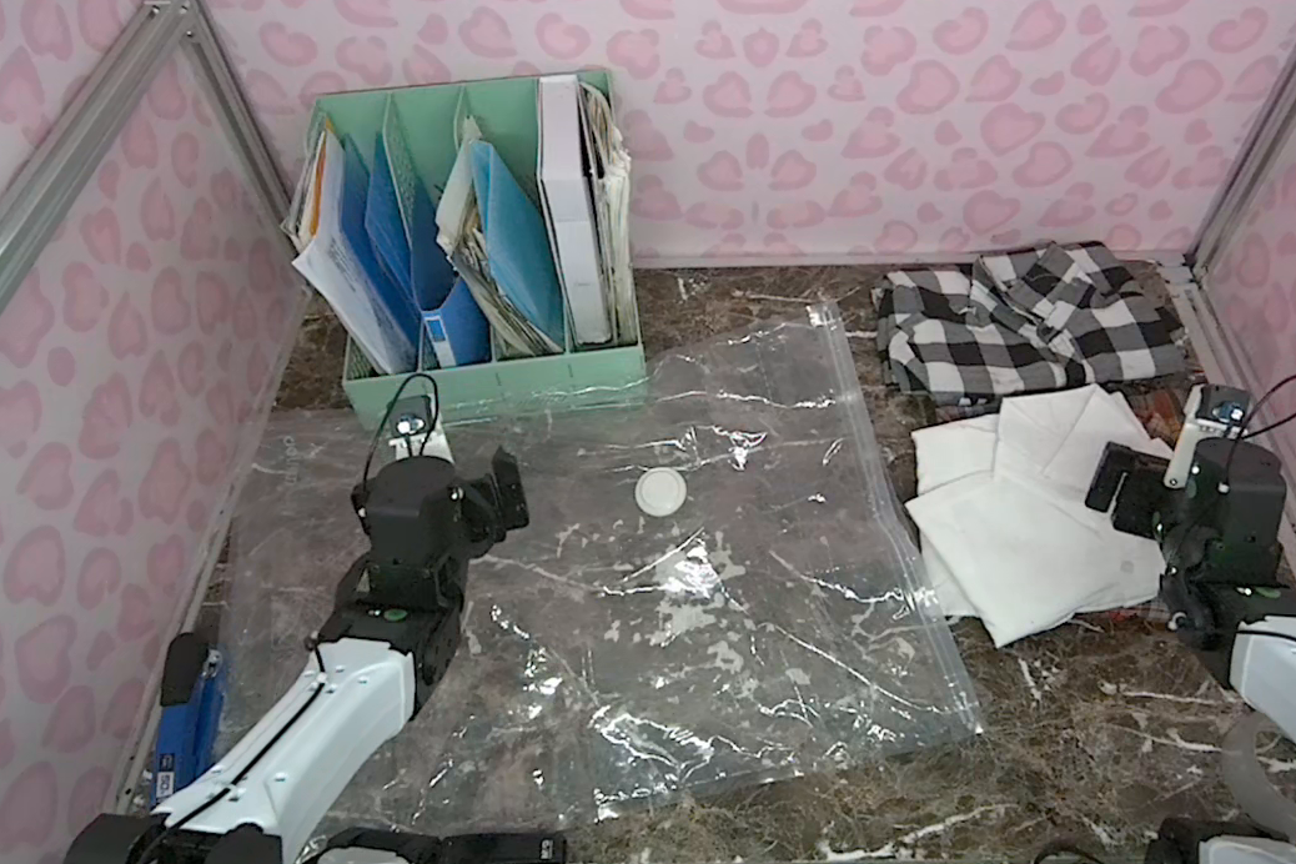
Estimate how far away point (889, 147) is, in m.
1.15
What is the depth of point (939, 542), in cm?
93.0
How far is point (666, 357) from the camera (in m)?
1.06
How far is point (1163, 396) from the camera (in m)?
1.06
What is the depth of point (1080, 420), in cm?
98.4
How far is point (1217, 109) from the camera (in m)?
1.10
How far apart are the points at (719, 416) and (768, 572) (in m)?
0.20
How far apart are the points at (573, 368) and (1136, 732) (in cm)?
66.1
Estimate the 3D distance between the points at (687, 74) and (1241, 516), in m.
0.72
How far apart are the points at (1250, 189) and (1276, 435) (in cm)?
30.1
